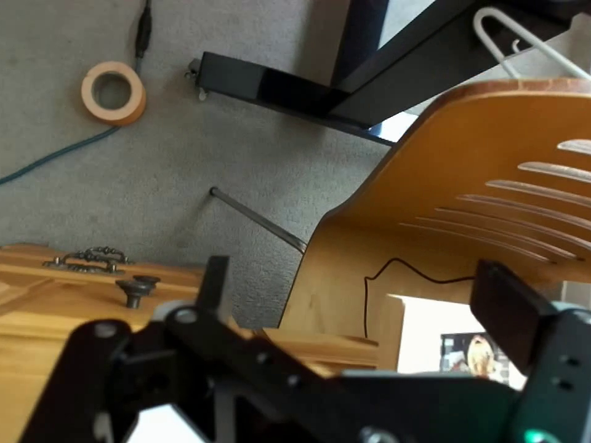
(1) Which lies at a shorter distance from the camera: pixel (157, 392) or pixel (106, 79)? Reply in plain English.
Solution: Closer: pixel (157, 392)
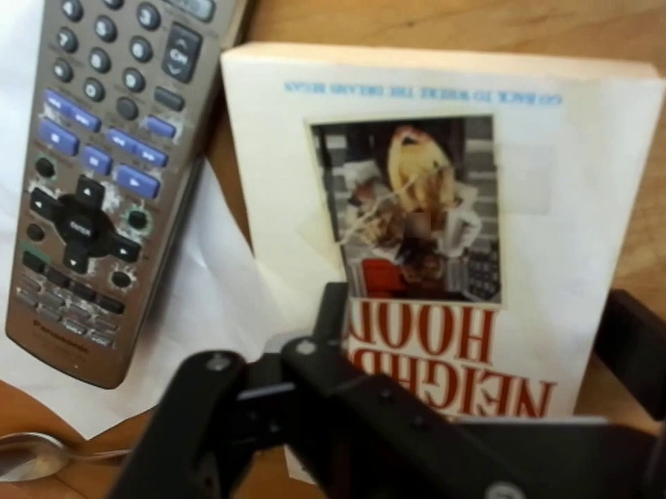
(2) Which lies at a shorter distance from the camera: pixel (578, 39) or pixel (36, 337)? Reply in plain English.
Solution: Closer: pixel (578, 39)
